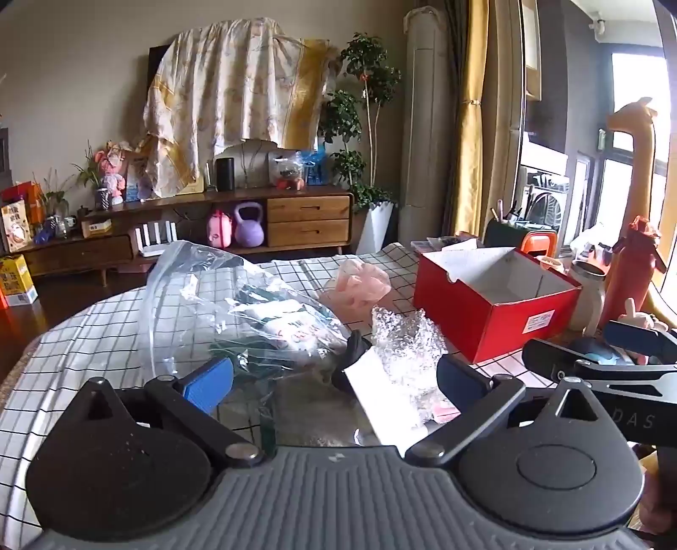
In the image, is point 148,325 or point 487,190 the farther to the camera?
point 487,190

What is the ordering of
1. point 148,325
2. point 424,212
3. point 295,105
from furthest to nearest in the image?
point 424,212 > point 295,105 > point 148,325

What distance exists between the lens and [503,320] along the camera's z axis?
0.413m

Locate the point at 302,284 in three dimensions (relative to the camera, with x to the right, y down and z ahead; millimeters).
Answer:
(-69, 7, 671)

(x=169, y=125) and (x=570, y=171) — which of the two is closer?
(x=169, y=125)

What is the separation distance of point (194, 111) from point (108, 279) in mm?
1164

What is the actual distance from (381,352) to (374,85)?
181.2 cm

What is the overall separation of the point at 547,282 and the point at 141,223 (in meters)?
1.945

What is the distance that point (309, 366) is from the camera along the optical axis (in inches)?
12.92

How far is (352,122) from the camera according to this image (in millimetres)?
1707

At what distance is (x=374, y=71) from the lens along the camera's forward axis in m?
1.594

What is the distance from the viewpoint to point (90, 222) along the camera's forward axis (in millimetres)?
1409

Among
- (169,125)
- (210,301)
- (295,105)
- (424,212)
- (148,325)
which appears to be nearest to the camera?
(148,325)

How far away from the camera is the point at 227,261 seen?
315 millimetres

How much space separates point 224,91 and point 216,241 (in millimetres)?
900

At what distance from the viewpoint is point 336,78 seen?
1699mm

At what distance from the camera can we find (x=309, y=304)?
0.406 metres

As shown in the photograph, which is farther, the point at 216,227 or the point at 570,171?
the point at 570,171

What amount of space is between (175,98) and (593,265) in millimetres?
2039

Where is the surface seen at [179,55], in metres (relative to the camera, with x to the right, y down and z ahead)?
(-0.924, -1.340, 1.352)

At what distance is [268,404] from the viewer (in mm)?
310

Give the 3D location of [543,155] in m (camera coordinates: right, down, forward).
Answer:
(1.444, -0.872, 1.718)

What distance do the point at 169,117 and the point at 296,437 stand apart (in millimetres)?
1857
